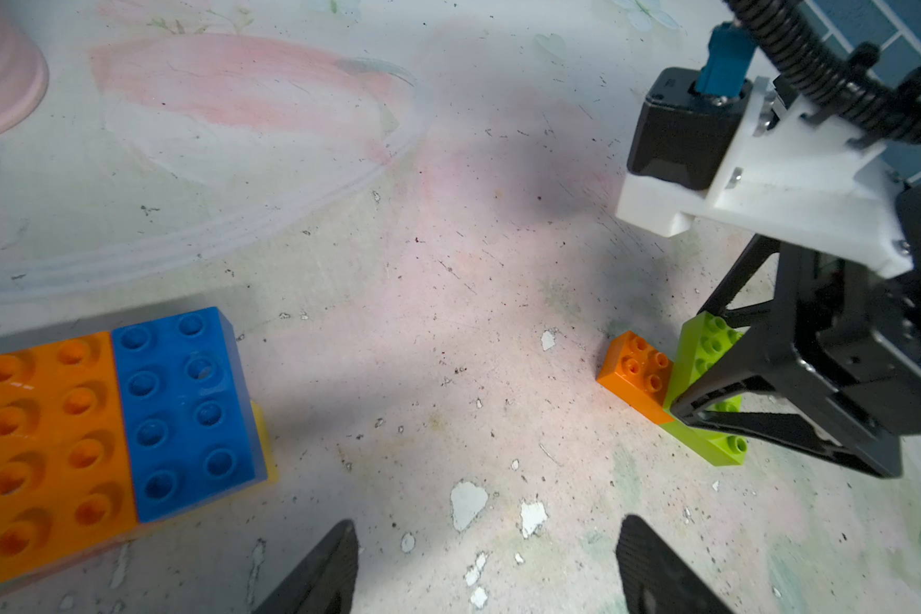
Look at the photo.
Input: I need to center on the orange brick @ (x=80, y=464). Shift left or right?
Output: I'd say left.
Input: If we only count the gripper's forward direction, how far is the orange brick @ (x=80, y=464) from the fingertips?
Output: Close to 0.016 m.
